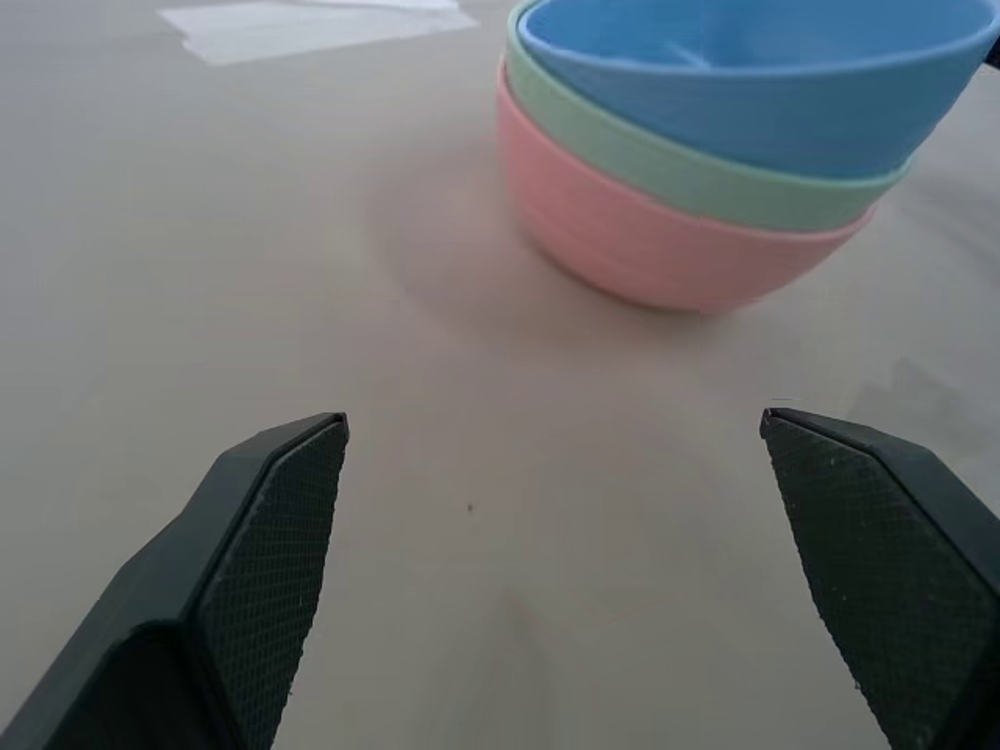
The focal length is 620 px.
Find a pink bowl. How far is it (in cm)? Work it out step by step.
Location: (644, 250)
Edges: (505, 161), (803, 273)
Size in pixels = √((803 − 505)² + (273 − 161)²) = 318 px
Physical size ≈ 10.1 cm
Depth = focal length × physical size ÷ size in pixels = 620 × 10.1 ÷ 318 = 19.7 cm
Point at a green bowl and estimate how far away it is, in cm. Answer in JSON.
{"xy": [699, 183], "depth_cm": 16.2}
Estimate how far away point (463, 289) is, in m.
0.218
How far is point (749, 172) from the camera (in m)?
0.158
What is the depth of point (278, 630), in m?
0.071
